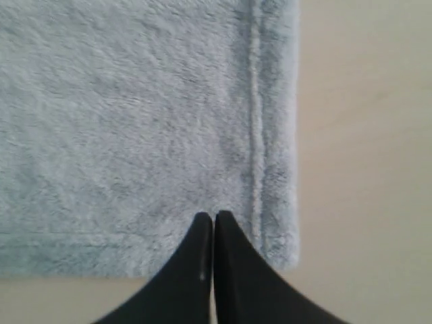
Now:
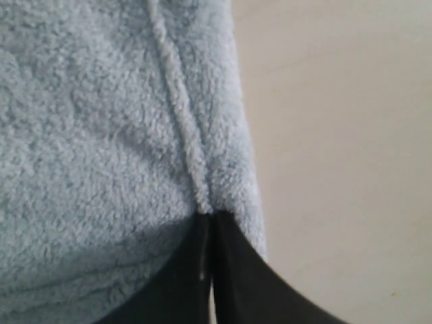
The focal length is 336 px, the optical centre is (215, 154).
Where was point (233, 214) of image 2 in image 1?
moved
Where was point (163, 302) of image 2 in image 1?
on the gripper
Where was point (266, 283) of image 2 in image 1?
on the gripper
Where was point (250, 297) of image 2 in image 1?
on the gripper
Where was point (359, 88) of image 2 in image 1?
out of view
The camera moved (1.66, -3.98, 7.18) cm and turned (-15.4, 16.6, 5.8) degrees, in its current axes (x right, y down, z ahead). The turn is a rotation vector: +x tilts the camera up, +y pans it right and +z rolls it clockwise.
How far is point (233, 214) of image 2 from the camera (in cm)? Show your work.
In image 1: it moved, so can't triangulate
Estimated depth ≈ 11.6 cm
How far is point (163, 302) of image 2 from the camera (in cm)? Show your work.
In image 1: it moves with the camera, so can't triangulate
Estimated depth ≈ 6.6 cm
